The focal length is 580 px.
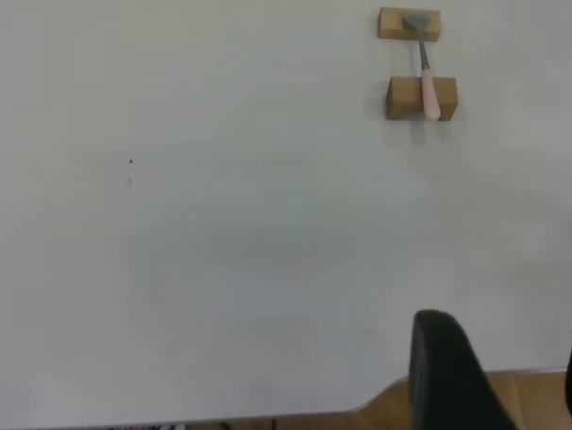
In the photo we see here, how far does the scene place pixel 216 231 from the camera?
1.654 feet

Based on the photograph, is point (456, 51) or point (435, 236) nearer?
point (435, 236)

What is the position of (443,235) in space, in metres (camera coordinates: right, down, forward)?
(0.135, 0.018, 0.500)

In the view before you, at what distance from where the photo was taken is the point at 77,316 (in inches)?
18.65

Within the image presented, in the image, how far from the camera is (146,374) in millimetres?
453

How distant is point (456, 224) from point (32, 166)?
38.2 cm

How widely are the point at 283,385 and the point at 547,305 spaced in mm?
222

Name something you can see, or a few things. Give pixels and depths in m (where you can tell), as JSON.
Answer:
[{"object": "wooden floor", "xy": [383, 417]}, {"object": "spoon", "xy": [428, 84], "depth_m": 0.514}]

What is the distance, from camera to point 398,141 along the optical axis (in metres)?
0.54

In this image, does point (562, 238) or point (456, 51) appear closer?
point (562, 238)

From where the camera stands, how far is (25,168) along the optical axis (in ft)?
1.75

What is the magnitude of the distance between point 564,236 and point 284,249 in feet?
0.79

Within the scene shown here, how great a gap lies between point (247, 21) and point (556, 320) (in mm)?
407

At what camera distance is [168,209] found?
0.51 meters

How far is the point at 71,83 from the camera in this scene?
57.5 centimetres

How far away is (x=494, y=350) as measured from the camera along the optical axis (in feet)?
1.50

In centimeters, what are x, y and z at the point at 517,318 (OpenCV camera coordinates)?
(18.6, 8.3, 46.8)
